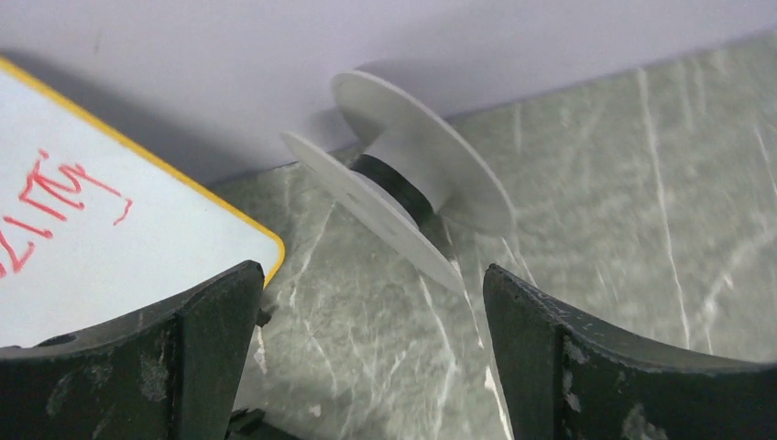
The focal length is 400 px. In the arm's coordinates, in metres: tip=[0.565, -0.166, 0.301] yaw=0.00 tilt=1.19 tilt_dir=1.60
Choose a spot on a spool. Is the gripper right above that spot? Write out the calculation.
Spool: at (419, 176)
Going straight down, the gripper lands at: (397, 317)
Gap right in the image: about 0.022 m
Gap up in the image: about 0.107 m
Image right, in the arm's axes = (cos(yaw), sin(yaw)) = (cos(0.00), sin(0.00)) = (1.000, 0.000)
Image up, in the arm's axes = (-sin(yaw), cos(yaw)) = (0.000, 1.000)
Move = gap right * image right + gap up * image up = 0.022 * (1.000, 0.000) + 0.107 * (0.000, 1.000) = (0.022, 0.107) m
New position = tip + move = (0.565, -0.166) + (0.022, 0.107) = (0.587, -0.059) m
Distance to move = sqrt(0.022^2 + 0.107^2) = 0.109 m
Lined up (within 0.02 m)? 0.109 >= 0.02, so no
